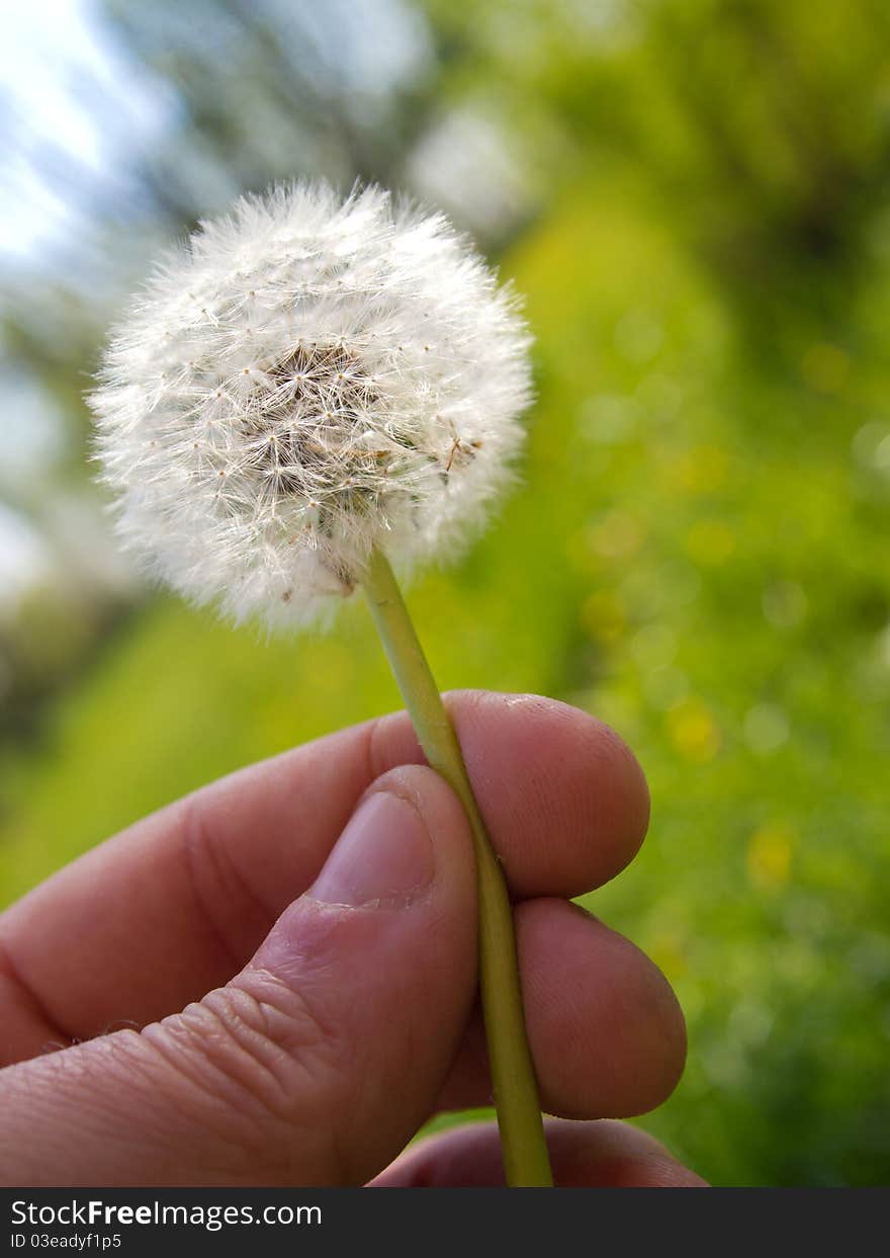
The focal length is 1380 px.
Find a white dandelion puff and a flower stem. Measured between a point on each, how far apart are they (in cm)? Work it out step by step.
White dandelion puff: at (309, 402), depth ≈ 12.5 cm
Flower stem: at (491, 892), depth ≈ 12.6 cm
Difference across the image ≈ 4.8 cm
Depth difference = 12.6 − 12.5 = 0.1 cm
Distance = √(difference across the image² + depth difference²) = √(4.8² + 0.1²) = 4.8 cm
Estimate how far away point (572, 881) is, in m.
0.137
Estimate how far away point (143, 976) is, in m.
0.153
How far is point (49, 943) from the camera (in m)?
0.150
